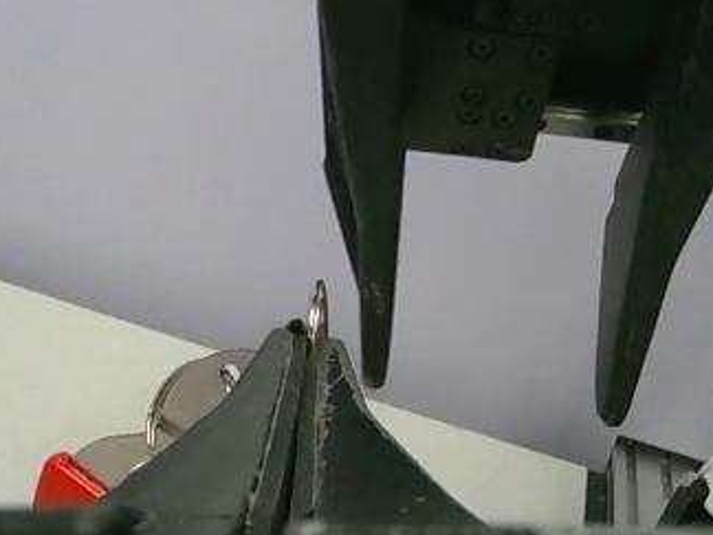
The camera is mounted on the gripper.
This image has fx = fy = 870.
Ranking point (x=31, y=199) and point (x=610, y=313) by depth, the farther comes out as point (x=31, y=199).
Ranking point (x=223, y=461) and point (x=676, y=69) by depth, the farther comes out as point (x=676, y=69).
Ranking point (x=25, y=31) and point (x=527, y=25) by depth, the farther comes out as point (x=25, y=31).
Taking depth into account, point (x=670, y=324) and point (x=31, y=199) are 62 centimetres apart.
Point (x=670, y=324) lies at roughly 73 centimetres from the camera.
